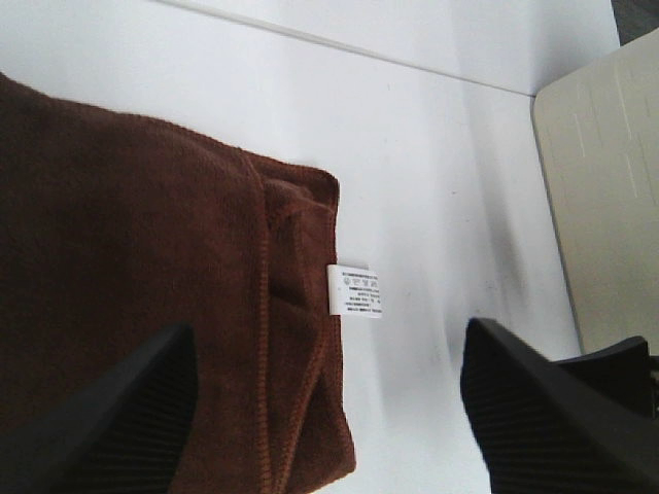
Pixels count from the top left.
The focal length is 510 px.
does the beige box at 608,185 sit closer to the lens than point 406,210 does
nope
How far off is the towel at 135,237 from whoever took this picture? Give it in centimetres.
19.7
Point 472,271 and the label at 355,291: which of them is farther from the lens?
point 472,271
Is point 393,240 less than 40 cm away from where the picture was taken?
yep
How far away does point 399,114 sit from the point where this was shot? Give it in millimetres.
329
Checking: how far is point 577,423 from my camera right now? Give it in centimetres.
7.6
